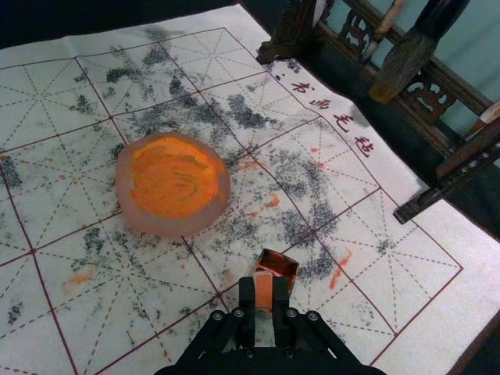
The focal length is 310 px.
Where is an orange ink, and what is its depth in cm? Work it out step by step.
Pixel: (176, 183)
Edges: (135, 177), (216, 177)
Span in pixels = 216 - 135 = 81 px
Actual span ~ 6.7 cm
Depth = focal length * actual span / span in pixels = 310 * 6.7 / 81 = 25.6 cm
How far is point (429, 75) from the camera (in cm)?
27.0
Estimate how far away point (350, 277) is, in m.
0.254
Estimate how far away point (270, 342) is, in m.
0.207
